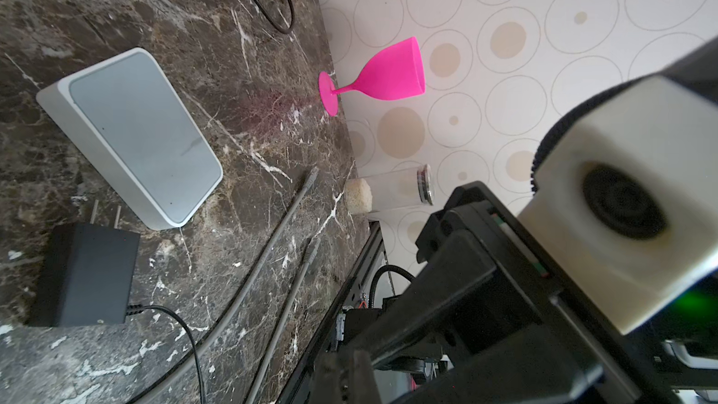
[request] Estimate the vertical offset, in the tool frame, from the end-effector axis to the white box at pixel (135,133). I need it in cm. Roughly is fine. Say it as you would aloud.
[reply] up: three centimetres
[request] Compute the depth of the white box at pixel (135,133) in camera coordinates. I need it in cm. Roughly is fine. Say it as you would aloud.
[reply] twenty centimetres
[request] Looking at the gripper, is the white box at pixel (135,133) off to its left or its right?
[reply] left
